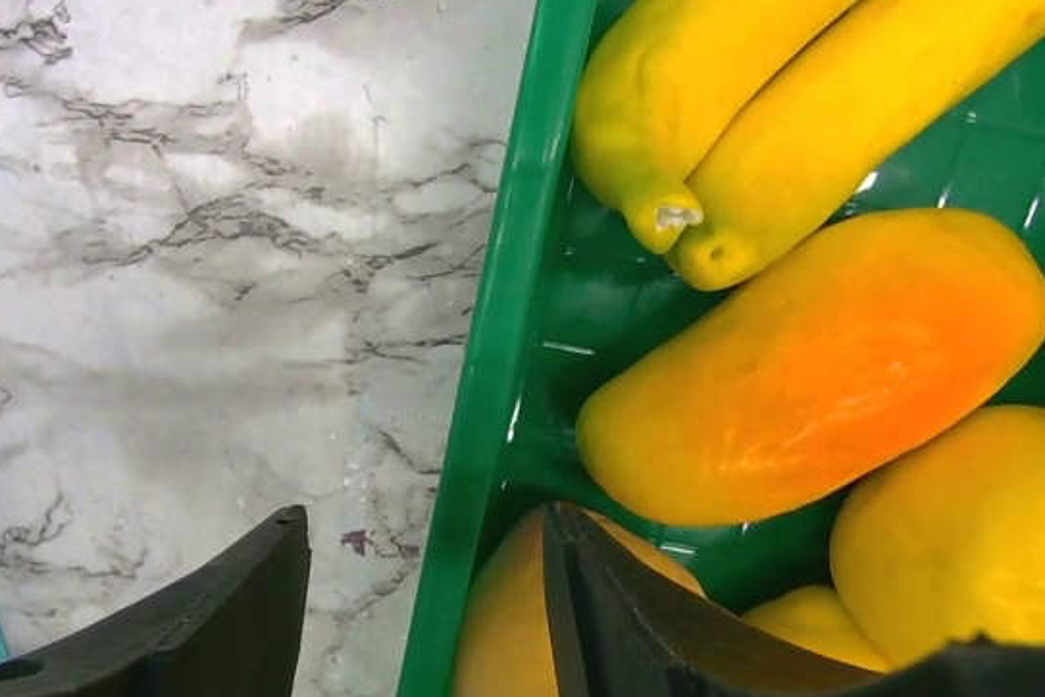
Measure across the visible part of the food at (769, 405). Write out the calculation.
Real size: about 11.3 cm
Opposite edges: (622, 504), (1019, 239)
Apparent size = sqrt((1019 - 622)^2 + (504 - 239)^2) = 477 px
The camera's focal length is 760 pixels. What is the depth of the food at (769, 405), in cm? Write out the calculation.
Depth = focal length * real size / apparent size = 760 * 11.3 / 477 = 18.0 cm
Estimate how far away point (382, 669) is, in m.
0.257
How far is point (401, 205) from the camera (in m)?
0.217
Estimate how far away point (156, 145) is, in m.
0.214
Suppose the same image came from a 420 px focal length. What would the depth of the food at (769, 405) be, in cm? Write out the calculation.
Depth = focal length * real size / apparent size = 420 * 11.3 / 477 = 9.9 cm
